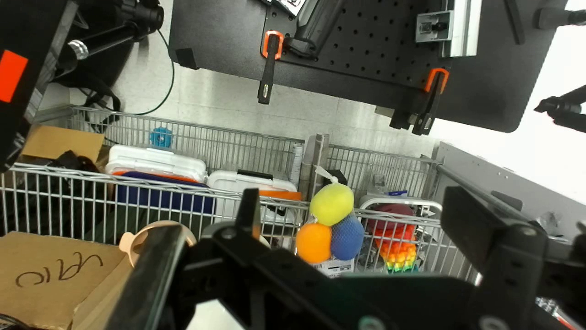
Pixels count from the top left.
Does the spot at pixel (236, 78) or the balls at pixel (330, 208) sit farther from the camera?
the spot at pixel (236, 78)
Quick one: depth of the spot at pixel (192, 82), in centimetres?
126cm
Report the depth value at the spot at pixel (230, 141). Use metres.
1.28m
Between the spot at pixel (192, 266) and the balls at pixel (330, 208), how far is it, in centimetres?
49cm
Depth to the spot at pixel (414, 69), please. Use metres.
0.54m
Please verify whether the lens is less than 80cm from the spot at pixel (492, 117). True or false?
true
